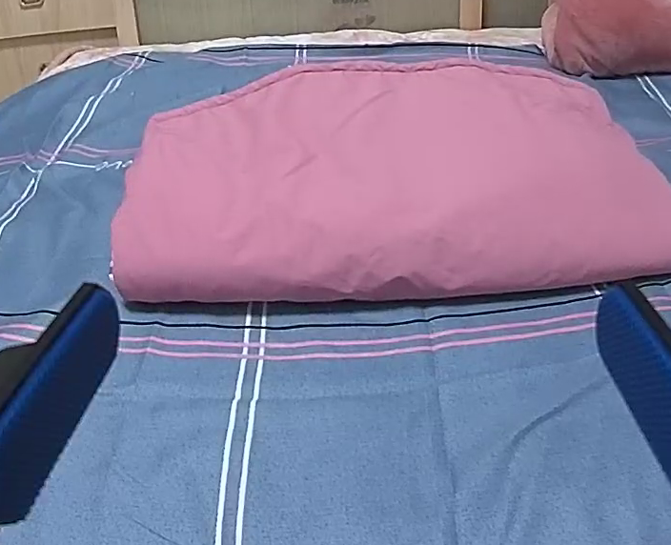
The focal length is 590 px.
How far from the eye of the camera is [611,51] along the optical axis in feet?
2.801

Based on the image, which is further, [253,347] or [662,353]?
[253,347]

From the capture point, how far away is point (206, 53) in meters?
0.983

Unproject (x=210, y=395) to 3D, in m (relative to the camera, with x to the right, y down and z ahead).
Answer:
(-0.092, 0.095, 0.428)

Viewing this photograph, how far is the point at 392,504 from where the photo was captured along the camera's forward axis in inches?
14.02

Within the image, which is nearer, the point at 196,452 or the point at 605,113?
the point at 196,452

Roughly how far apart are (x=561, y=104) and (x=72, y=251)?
568 millimetres

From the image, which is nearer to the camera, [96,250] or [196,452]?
[196,452]

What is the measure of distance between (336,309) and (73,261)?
10.53 inches

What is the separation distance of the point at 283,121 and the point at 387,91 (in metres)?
0.129

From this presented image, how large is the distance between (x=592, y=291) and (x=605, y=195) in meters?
0.100

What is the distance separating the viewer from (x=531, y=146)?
567mm

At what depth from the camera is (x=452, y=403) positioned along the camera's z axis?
0.417 metres

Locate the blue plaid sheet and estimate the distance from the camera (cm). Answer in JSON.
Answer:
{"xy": [260, 468], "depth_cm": 38.0}

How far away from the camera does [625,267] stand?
496 millimetres

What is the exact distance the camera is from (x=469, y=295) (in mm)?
499

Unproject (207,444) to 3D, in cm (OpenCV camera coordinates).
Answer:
(-8.8, 12.4, 39.5)

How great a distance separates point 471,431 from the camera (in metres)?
0.396
